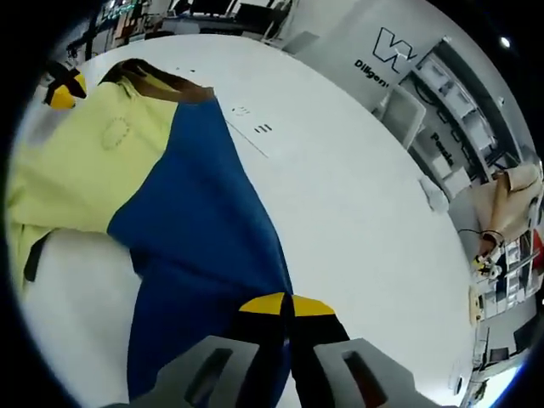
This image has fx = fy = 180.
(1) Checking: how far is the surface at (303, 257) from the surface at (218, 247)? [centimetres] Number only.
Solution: 7.0
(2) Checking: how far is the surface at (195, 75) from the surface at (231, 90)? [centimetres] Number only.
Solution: 8.3
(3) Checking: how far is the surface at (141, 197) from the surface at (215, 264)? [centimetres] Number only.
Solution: 7.0
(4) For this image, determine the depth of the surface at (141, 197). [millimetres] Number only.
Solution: 95
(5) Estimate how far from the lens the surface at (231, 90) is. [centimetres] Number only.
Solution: 22.3
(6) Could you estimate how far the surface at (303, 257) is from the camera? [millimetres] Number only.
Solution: 146
